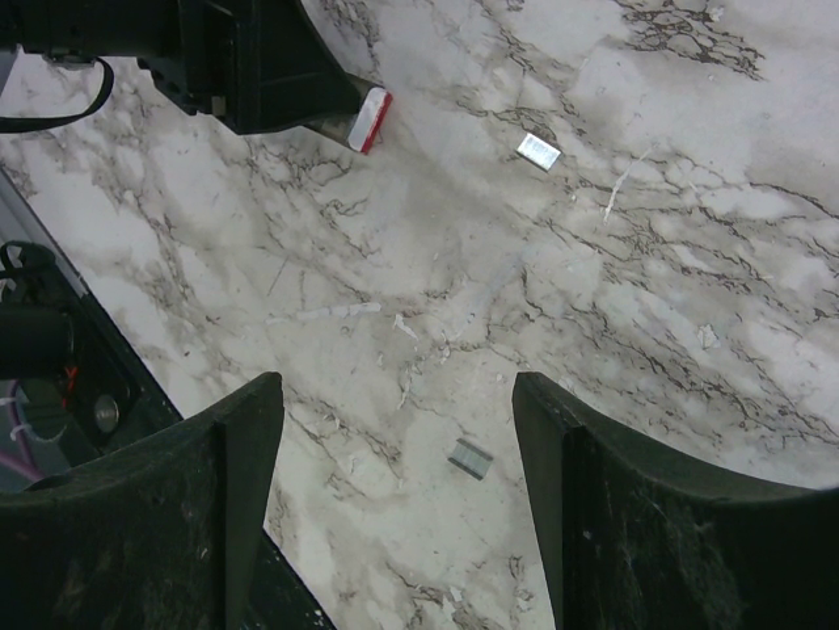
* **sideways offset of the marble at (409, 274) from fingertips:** right 0.2 centimeters
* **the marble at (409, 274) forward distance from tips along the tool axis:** 13.0 centimeters
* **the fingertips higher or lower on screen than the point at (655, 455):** higher
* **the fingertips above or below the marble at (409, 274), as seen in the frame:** below
